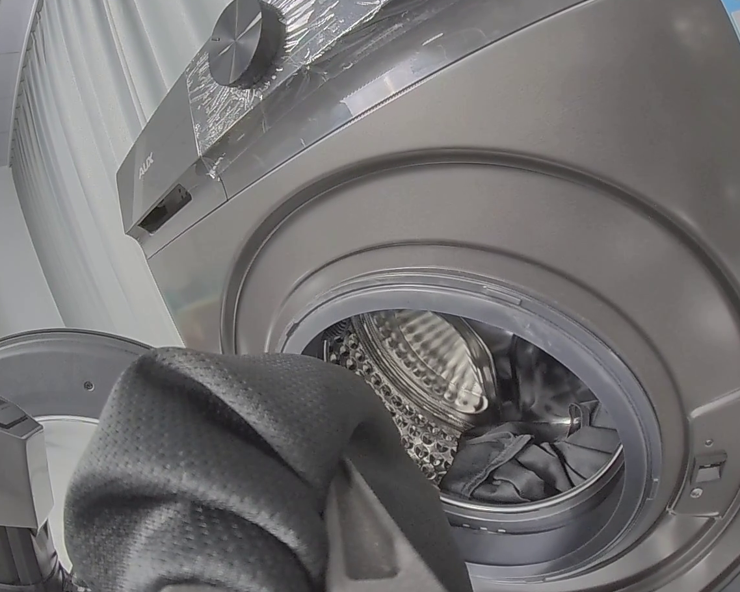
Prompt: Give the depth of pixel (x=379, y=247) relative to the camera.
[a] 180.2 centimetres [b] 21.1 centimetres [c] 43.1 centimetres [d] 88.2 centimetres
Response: [b] 21.1 centimetres

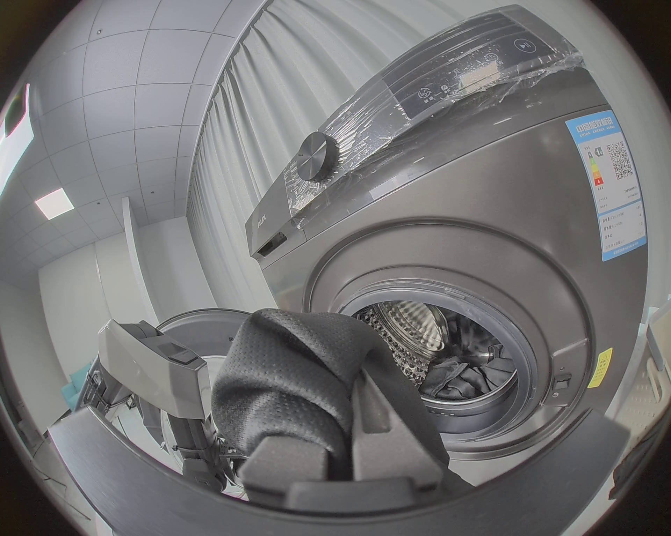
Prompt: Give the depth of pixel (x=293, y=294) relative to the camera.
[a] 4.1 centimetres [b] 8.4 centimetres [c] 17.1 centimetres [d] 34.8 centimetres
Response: [d] 34.8 centimetres

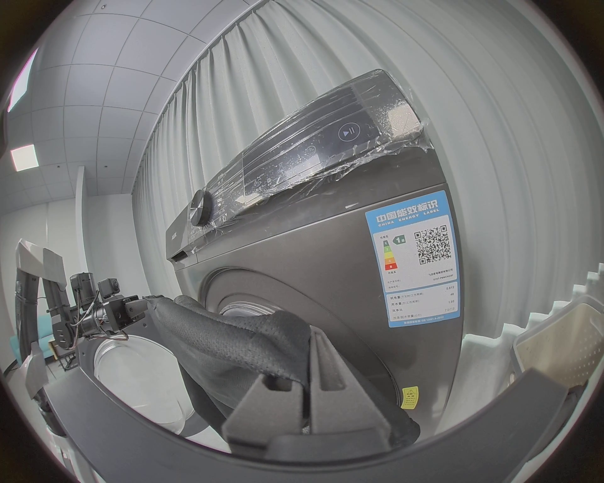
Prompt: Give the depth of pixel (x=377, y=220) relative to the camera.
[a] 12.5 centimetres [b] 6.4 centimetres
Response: [a] 12.5 centimetres

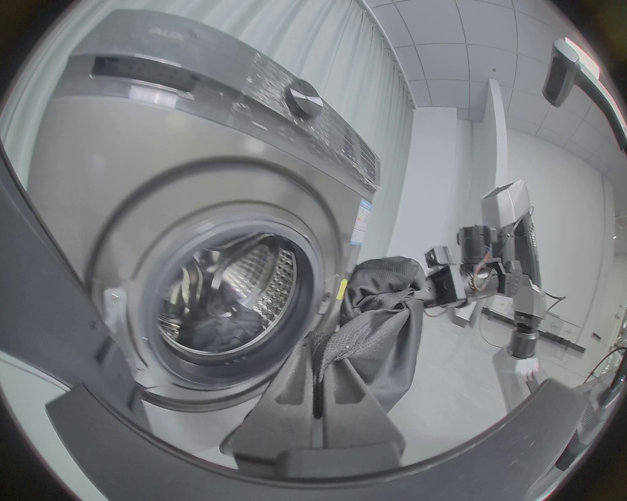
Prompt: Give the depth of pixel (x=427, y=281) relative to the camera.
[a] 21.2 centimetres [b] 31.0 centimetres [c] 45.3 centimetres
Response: [a] 21.2 centimetres

